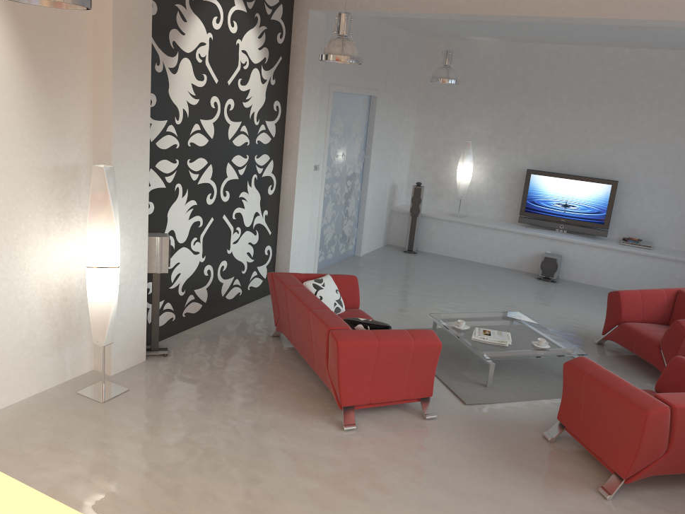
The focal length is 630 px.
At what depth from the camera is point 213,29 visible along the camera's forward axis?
19.0ft

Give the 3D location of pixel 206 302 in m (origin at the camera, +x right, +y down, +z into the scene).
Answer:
(-1.42, 0.48, 6.53)

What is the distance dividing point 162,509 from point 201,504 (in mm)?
220

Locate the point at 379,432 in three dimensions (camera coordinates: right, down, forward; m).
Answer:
(0.28, 1.32, 4.74)

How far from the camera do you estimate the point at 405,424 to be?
4.89 meters

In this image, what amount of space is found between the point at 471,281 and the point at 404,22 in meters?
3.80

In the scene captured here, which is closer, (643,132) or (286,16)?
(286,16)

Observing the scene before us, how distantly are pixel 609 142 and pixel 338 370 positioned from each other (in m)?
6.99

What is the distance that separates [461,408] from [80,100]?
3853mm

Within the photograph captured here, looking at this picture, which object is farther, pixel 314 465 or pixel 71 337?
pixel 71 337

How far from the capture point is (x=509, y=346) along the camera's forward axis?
5.93m

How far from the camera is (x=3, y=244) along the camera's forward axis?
429cm

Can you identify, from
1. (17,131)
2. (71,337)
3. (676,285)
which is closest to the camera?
(17,131)

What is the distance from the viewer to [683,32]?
24.1 ft

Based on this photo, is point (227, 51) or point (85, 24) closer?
point (85, 24)

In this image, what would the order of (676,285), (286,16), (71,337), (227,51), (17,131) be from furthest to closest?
1. (676,285)
2. (286,16)
3. (227,51)
4. (71,337)
5. (17,131)

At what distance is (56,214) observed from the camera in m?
4.64

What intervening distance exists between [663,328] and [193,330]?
16.0 ft

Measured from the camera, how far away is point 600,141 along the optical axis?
971 cm

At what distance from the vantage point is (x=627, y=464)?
415cm

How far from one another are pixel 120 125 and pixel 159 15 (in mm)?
1089

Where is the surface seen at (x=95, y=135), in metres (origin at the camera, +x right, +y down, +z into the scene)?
(-1.90, -0.93, 4.78)

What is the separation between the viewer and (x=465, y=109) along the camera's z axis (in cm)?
1055
